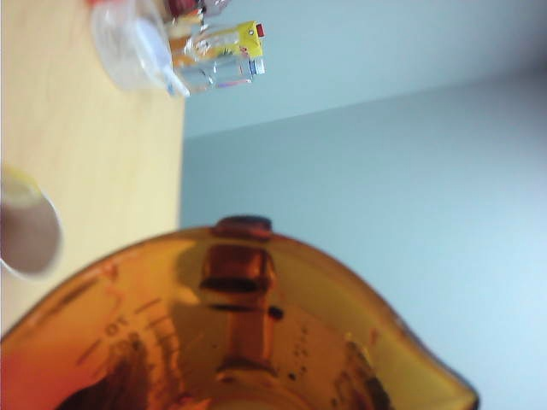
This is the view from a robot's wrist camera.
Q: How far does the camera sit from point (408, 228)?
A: approximately 200.2 cm
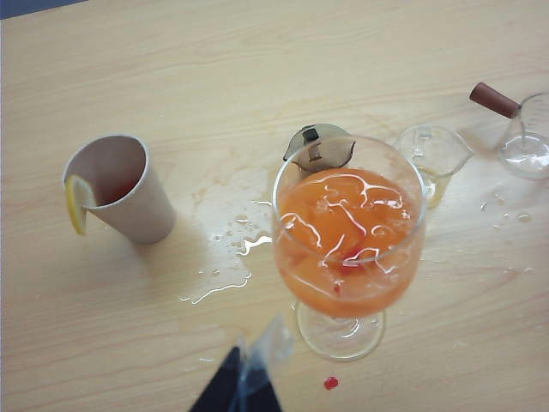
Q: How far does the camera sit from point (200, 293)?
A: approximately 36.2 cm
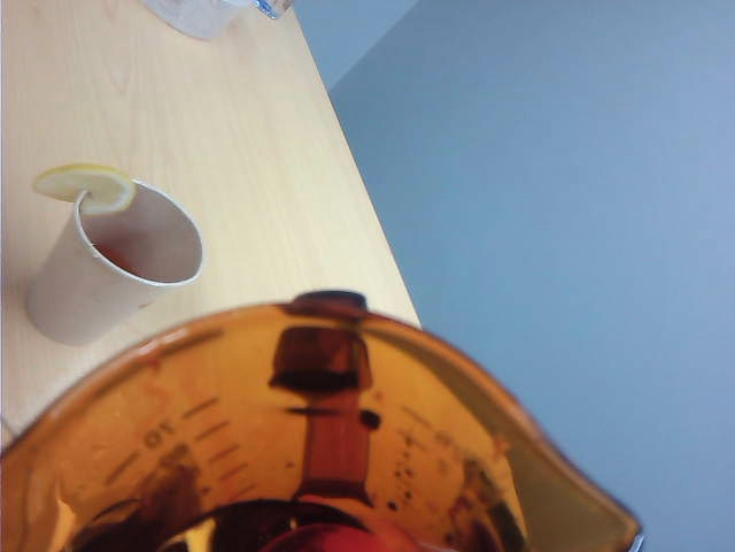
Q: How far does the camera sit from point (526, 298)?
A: approximately 175.5 cm
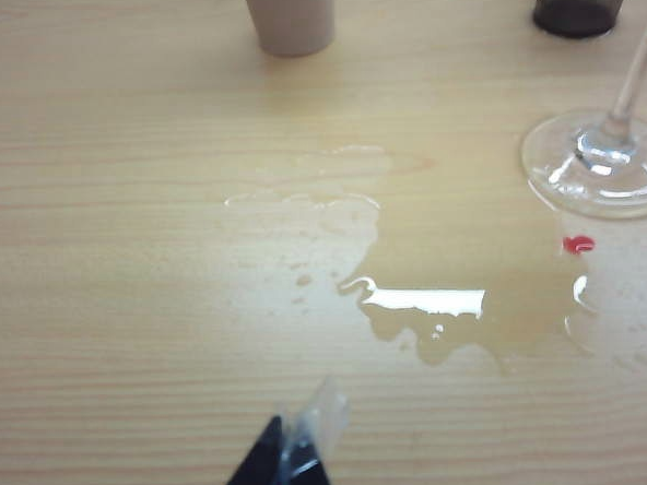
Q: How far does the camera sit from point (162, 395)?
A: approximately 19.5 cm
